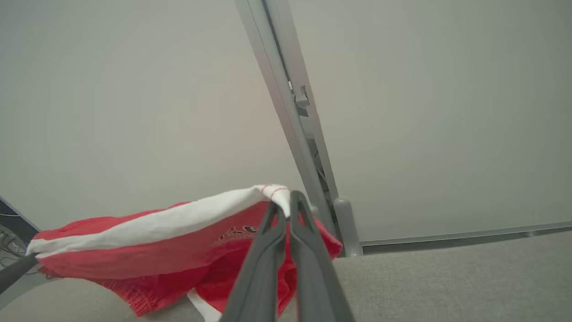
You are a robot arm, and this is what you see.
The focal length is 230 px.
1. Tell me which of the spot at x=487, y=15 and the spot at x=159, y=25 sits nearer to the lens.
spot at x=487, y=15
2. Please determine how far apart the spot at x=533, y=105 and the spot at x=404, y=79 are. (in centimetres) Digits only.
20.3
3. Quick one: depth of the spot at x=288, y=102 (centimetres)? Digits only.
42.1
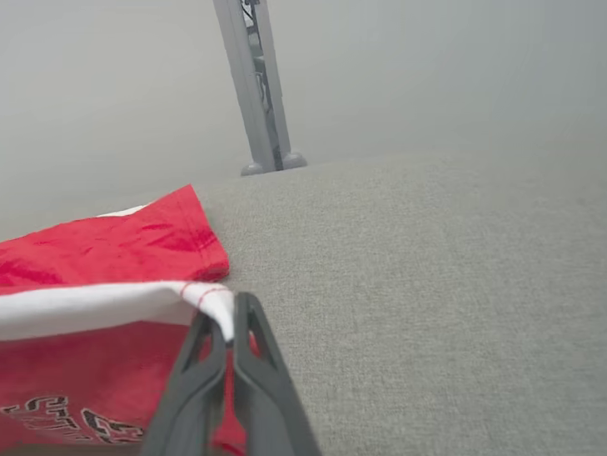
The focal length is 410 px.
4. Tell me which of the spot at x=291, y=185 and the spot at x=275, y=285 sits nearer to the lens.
spot at x=275, y=285
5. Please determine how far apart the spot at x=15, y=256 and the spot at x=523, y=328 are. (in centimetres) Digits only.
34.5
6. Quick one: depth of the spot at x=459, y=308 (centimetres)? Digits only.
24.2
